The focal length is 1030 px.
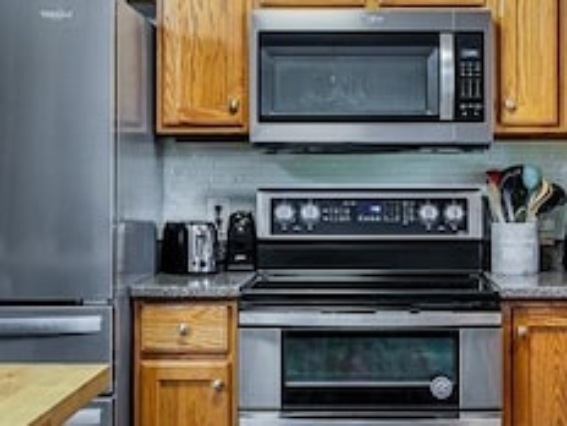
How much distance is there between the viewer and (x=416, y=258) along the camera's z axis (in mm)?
3516

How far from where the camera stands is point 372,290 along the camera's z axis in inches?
128

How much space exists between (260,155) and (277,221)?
0.26 m

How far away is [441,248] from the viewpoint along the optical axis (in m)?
3.50

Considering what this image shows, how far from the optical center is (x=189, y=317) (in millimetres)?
3066

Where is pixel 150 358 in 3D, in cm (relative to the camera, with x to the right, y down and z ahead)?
(-39, 43, 308)

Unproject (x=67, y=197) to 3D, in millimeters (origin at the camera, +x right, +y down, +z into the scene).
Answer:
(-598, -44, 2939)

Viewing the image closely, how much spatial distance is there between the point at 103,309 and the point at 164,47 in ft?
3.02

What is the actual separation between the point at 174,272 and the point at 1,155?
2.56 feet

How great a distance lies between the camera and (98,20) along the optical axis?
2936 millimetres

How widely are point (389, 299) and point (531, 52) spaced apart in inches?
37.4

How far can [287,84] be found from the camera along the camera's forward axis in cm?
327

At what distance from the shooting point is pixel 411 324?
116 inches

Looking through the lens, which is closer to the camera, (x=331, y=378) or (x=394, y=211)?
(x=331, y=378)

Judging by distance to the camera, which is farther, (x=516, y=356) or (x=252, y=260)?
(x=252, y=260)

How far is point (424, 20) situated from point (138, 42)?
2.91 feet

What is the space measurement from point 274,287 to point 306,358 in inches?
11.4

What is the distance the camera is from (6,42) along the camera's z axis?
2.94m

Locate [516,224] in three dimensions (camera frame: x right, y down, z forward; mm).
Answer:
(781, 37, 3395)

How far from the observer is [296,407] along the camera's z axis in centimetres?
297
